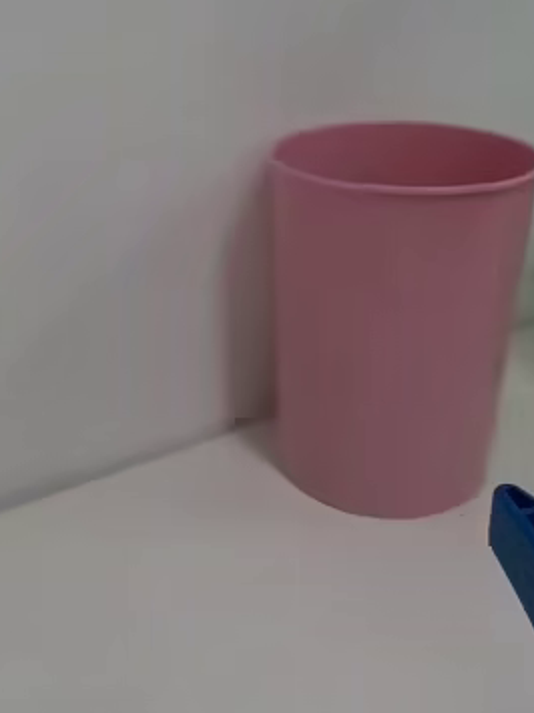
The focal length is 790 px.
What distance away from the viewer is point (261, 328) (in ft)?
1.930

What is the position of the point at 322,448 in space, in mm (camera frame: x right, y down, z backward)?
(35, 59, -523)

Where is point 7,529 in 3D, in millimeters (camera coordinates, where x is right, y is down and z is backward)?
(-171, 113, -514)

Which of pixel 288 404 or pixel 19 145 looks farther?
pixel 288 404

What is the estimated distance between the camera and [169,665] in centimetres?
42.6

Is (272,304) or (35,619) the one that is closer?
(35,619)

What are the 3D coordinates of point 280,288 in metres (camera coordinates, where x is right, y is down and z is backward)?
(0.008, -0.044, -0.501)

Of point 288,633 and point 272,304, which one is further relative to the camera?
point 272,304

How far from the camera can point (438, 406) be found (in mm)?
492

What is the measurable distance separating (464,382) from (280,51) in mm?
240

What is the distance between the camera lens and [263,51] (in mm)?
493

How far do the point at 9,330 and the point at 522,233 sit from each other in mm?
314

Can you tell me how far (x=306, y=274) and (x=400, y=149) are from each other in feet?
0.477

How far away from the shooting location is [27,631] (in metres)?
0.444

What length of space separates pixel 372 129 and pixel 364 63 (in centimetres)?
4.6

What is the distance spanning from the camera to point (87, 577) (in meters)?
0.480

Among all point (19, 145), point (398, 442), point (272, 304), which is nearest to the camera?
point (19, 145)

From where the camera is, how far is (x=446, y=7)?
557 mm

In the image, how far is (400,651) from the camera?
0.436 m

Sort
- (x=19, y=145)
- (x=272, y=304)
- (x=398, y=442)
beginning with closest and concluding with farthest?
(x=19, y=145), (x=398, y=442), (x=272, y=304)

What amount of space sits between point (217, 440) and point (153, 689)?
0.220 metres

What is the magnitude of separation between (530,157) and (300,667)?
0.320 m

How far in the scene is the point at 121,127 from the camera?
46.4 cm
